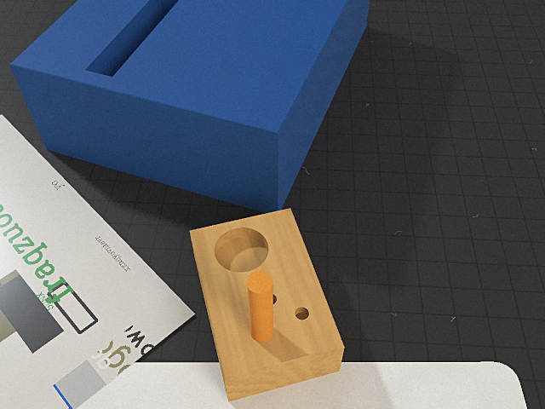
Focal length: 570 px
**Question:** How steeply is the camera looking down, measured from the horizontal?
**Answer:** ~51°

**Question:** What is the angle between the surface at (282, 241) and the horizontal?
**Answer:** ~0°

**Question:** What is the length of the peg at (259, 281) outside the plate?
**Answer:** ~4 centimeters

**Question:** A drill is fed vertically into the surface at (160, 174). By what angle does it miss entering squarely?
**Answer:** ~90°

